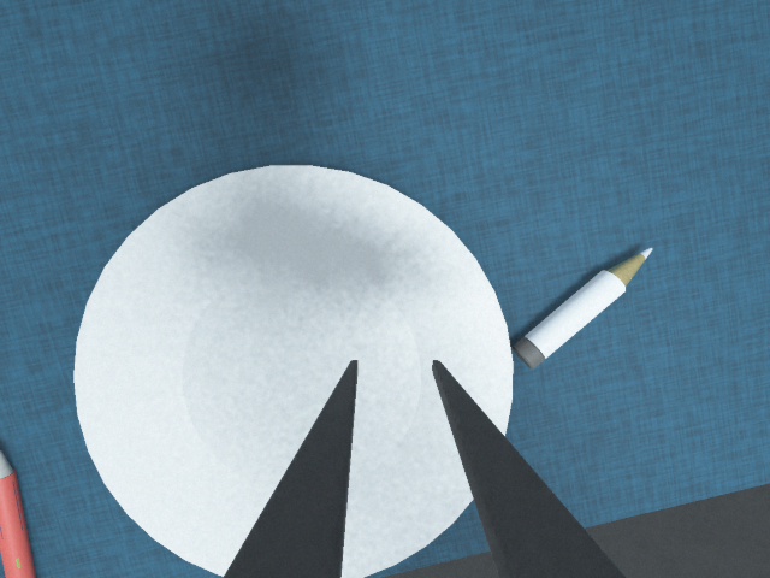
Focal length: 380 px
### Estimate the distance from the camera to the marker at pixel (578, 311).
~0.23 meters.

### Is the marker at pixel (578, 311) right of the gripper or left of it?
Right.

### How should the jaws travel relative to themselves to get to the marker at pixel (13, 526)?
0.23 meters to the left, then 0.13 meters down, then 0.06 meters forward.

